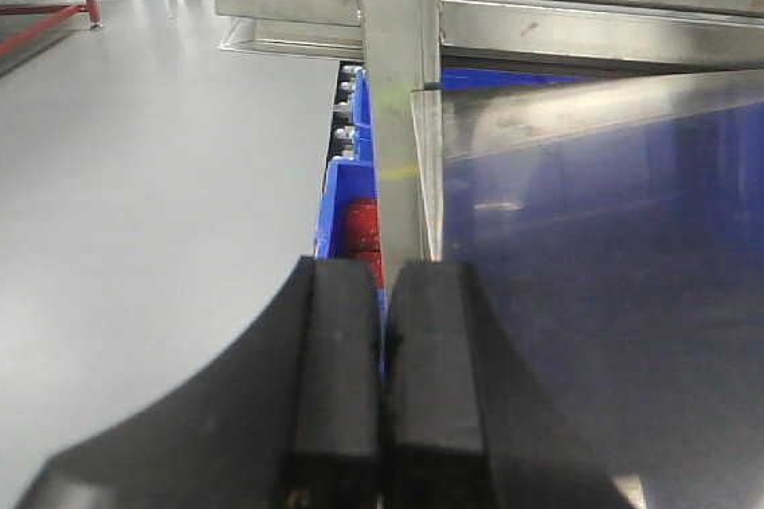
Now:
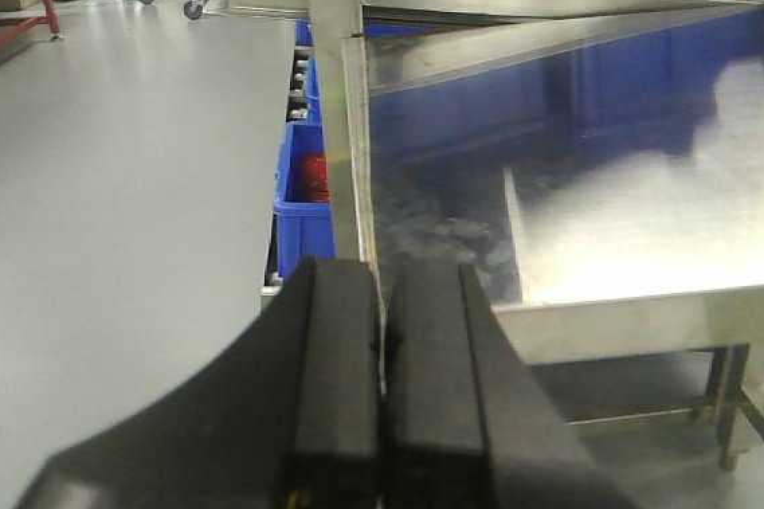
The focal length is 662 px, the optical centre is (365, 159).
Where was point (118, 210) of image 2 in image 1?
[144, 229]
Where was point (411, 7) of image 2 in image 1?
[511, 48]
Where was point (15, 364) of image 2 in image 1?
[15, 421]
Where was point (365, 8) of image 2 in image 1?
[445, 48]
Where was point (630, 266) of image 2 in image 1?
out of view
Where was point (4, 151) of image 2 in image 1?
[31, 153]
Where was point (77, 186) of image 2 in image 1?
[103, 198]
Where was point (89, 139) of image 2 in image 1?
[120, 142]
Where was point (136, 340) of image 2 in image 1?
[151, 398]
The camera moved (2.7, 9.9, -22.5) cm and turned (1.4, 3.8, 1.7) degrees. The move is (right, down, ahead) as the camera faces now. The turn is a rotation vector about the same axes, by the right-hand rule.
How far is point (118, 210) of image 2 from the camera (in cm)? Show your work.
Match in image 1: (144, 229)
Lens distortion: small
Corrected for the turn = (144, 229) rotated by (-1.4, -3.8, -1.7) degrees = (96, 255)
Shift in y = 255 − 210 = 45 px
Pixels from centre = 255 − 159 = 96 px
Depth = (focal length × move down − pixels from centre × move ahead) ÷ shift = (662 × 9.9 − 96 × (-22.5)) ÷ 45 = (6553.8 − (-2160)) ÷ 45 = 8713.8 ÷ 45 = 193.6 cm
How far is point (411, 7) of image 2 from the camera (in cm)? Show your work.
Match in image 1: (511, 48)
Lens distortion: small
Corrected for the turn = (511, 48) rotated by (-1.4, -3.8, -1.7) degrees = (462, 62)
Shift in y = 62 − 7 = 55 px
Pixels from centre = 62 − 159 = -97 px
Depth = (focal length × move down − pixels from centre × move ahead) ÷ shift = (662 × 9.9 − (-97) × (-22.5)) ÷ 55 = (6553.8 − 2182.5) ÷ 55 = 4371.3 ÷ 55 = 79.5 cm
